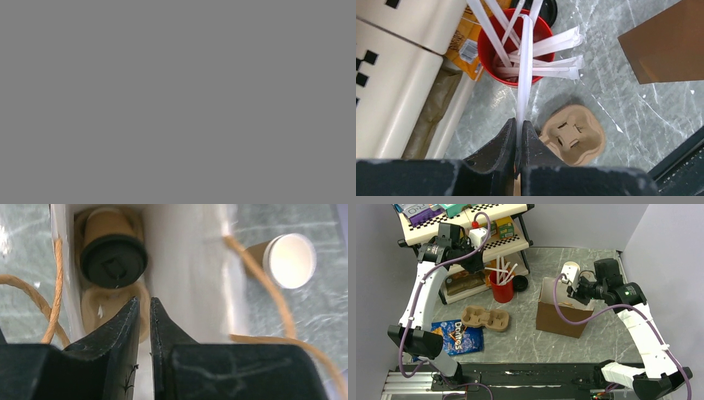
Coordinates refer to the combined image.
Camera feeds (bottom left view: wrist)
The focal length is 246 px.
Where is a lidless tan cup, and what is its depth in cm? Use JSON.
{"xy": [286, 258], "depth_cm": 38.8}
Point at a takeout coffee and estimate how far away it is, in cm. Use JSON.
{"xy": [113, 258], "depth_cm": 29.8}
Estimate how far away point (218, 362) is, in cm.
3.3
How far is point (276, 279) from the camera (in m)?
0.385
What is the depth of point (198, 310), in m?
0.252
